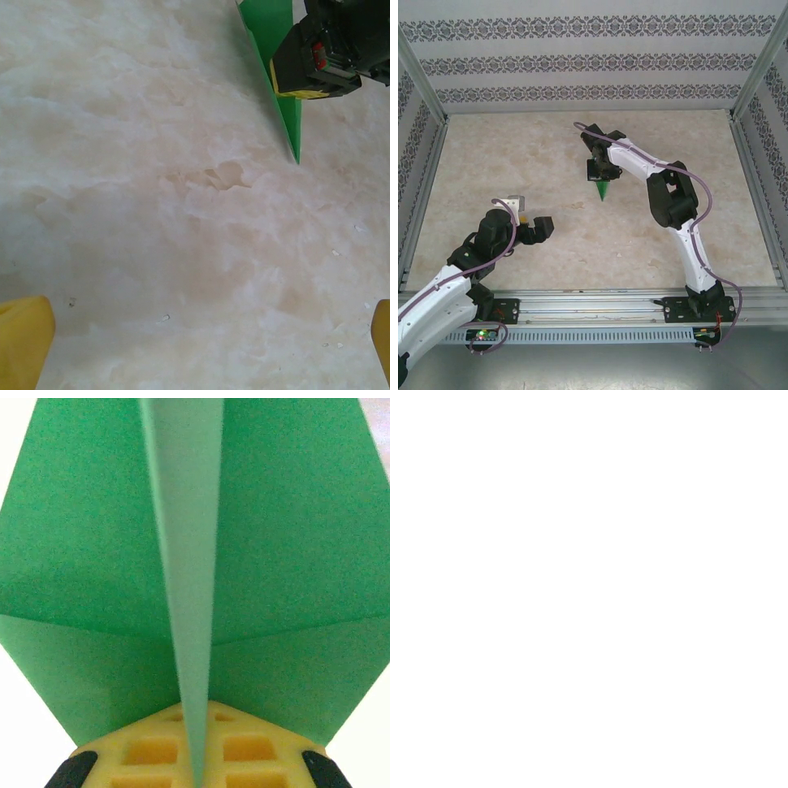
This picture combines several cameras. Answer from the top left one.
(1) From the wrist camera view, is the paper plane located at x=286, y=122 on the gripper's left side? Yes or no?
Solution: No.
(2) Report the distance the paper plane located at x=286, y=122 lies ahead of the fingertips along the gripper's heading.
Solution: About 0.255 m.
